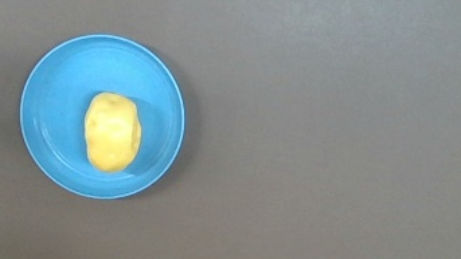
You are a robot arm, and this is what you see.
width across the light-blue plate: 19.8 cm
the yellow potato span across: 6.2 cm
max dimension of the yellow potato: 8.9 cm
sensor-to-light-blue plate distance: 62.7 cm
